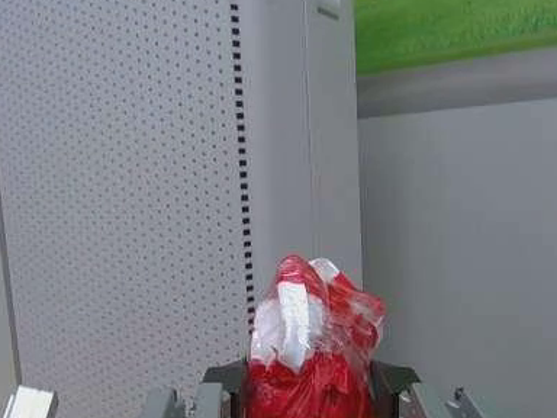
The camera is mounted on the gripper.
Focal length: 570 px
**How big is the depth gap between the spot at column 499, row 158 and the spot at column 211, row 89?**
12.7 in

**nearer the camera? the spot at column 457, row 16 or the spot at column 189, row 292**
The spot at column 189, row 292

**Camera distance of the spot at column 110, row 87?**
31.2 in

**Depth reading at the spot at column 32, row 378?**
38.5 in

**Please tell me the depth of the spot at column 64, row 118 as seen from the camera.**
33.7 in

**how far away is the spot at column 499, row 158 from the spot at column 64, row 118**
28.9 in

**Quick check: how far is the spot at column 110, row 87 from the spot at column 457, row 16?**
24.9 in

